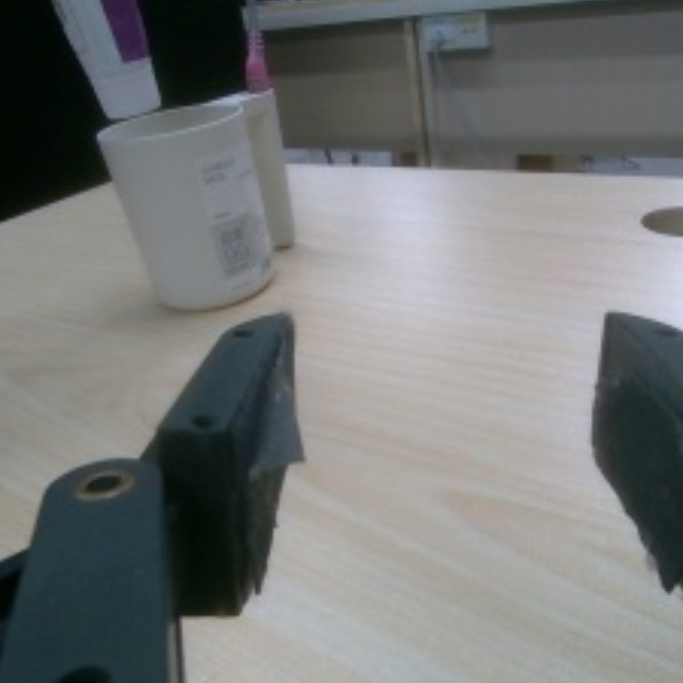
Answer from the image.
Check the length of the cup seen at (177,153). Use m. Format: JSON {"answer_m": 0.116}
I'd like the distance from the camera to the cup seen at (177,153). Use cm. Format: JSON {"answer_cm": 31.7}
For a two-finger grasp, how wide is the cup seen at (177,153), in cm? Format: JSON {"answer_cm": 6.9}
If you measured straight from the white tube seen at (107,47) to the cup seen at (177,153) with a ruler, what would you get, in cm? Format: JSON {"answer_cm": 5.4}
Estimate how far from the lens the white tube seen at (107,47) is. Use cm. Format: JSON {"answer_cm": 29.6}
